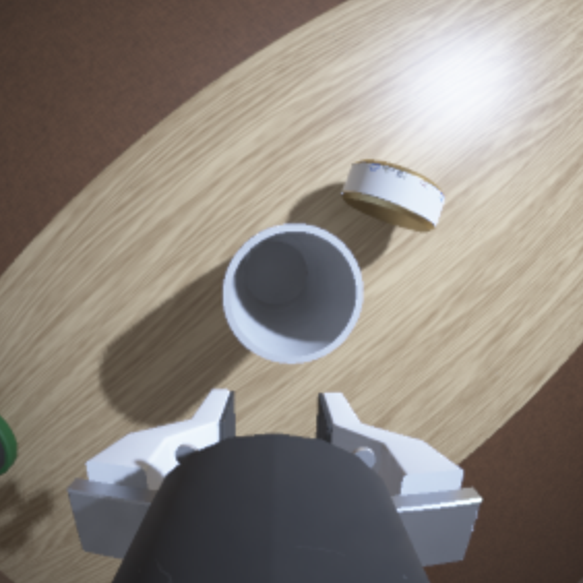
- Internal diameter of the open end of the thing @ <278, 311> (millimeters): 79
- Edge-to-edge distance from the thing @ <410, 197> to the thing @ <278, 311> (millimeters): 45
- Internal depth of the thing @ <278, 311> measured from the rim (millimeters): 123
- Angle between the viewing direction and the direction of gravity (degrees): 12
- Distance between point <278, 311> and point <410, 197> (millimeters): 150
